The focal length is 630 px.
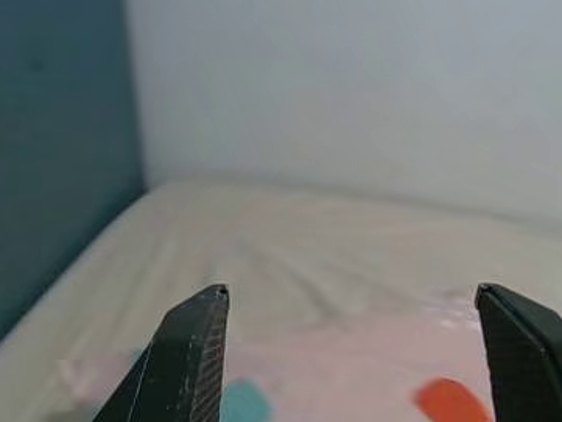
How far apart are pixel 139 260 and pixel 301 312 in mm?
225

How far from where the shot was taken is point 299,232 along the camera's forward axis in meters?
0.847

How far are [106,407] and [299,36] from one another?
2.683 ft

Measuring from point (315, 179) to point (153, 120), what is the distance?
0.261 m

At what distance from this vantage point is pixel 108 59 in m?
0.860

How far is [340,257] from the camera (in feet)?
2.629

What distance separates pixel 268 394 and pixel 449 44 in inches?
22.53

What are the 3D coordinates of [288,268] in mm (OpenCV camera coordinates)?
(10, 72, 784)

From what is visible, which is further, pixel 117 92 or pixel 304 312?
pixel 117 92

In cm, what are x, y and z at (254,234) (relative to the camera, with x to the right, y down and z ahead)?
(-3.5, 3.1, 84.4)

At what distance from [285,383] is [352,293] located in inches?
13.55

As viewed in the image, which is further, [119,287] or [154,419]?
[119,287]

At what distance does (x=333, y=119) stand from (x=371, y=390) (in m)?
0.551

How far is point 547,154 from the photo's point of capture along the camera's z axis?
2.764 feet

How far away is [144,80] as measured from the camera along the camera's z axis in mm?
935

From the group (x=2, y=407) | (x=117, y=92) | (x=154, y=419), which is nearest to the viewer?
(x=154, y=419)

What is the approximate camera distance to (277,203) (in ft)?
2.999

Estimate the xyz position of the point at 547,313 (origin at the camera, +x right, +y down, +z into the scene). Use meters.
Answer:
(0.041, 0.016, 0.095)

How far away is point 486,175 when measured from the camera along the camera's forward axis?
0.874 meters

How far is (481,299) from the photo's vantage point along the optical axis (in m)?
0.111

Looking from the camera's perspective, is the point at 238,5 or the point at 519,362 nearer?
the point at 519,362

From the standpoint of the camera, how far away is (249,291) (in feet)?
2.454

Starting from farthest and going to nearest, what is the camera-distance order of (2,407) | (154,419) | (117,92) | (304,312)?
(117,92) > (304,312) > (2,407) > (154,419)
